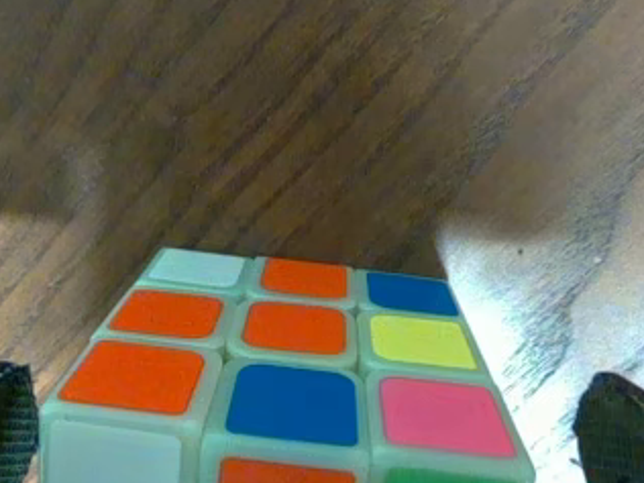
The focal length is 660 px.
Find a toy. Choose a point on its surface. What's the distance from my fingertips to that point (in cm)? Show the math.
Where the fingertips would meet: at (298, 423), depth ≈ 9.5 cm
Toy: at (276, 416), depth ≈ 7.5 cm
Ahead = object depth − fingertip depth = 7.5 − 9.5 = -2.0 cm
Right of the fingertips ≈ -0.2 cm
Down from the fingertips ≈ -0.8 cm
Total distance = √(ahead² + right² + down²) = √((-2.0)² + (-0.2)² + (-0.8)²) = 2.2 cm
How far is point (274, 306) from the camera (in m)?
0.10
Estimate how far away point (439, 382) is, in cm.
8.5
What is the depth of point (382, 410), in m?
0.08
